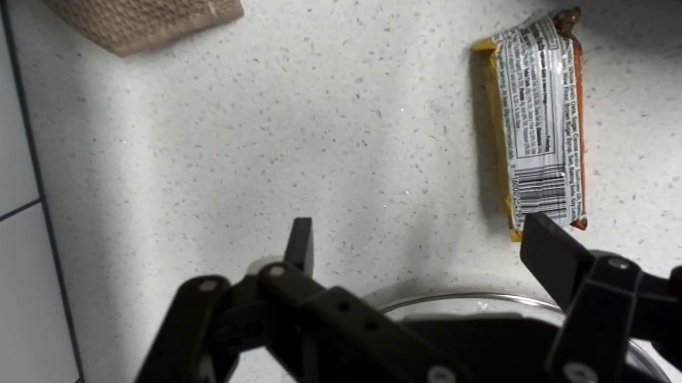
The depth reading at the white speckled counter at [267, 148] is 0.255 m.
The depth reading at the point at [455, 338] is 0.087 m.
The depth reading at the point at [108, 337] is 0.360 m.
